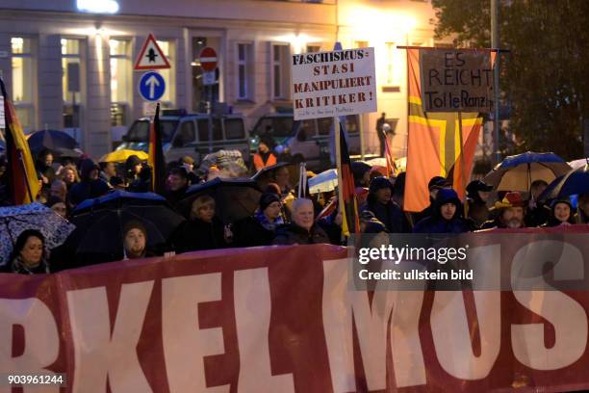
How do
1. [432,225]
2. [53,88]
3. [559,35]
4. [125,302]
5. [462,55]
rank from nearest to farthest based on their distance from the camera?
1. [125,302]
2. [432,225]
3. [462,55]
4. [559,35]
5. [53,88]

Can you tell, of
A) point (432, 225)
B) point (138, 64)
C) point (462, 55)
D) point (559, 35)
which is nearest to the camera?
point (432, 225)

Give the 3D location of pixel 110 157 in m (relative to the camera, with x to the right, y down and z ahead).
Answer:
(-2.91, -0.61, 22.41)

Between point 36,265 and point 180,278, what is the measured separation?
1.01 m

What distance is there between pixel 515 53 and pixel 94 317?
64.2 feet

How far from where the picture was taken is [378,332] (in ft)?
32.3

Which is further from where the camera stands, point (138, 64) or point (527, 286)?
point (138, 64)

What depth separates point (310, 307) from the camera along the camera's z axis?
973 cm

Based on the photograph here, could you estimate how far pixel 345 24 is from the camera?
46.5 meters

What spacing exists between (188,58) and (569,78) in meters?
17.5

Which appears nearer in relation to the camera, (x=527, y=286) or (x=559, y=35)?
(x=527, y=286)

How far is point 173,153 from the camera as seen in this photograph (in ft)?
111

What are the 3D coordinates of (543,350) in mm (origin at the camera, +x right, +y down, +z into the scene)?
(1805, 1114, 10305)

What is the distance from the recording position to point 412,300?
1002cm

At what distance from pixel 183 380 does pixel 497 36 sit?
16.6m

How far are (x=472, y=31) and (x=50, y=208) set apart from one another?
914 inches

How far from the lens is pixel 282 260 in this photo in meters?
9.73

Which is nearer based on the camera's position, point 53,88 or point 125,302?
point 125,302

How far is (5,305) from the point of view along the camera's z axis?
8914 mm

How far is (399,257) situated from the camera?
10031 mm

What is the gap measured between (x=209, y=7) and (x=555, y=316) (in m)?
32.7

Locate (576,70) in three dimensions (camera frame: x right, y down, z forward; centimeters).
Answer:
(513, -229, 2591)

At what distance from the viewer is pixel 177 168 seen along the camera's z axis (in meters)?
15.2
